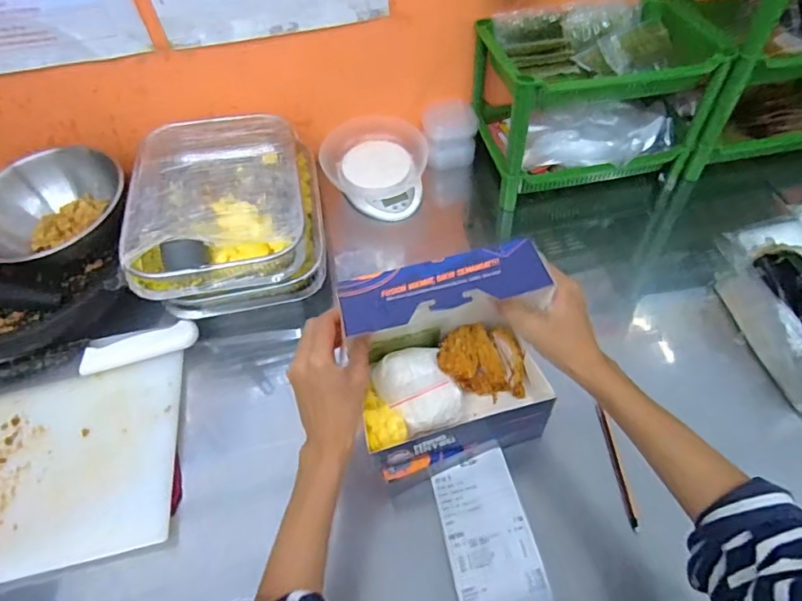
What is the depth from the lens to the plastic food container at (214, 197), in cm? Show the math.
Opposite edges: (124, 213), (306, 212)
Physical span across the line of sight ≈ 24.0 cm
Span in the image = √((306 - 124)² + (213 - 212)²) = 182 px
Focal length ≈ 520 px
Depth = focal length · physical span / span in the image = 520 · 24.0 / 182 = 68.6 cm
